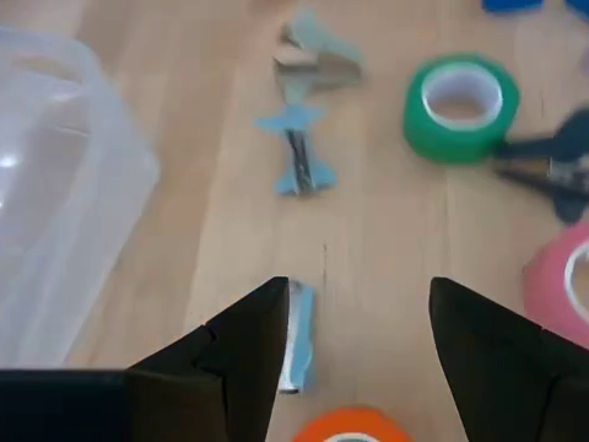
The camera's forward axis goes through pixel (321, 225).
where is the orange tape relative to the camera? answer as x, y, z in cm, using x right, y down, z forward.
(1.1, 8.1, 16.2)

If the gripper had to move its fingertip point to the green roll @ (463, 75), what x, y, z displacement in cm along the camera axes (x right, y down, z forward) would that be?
(7.1, -10.5, 11.7)

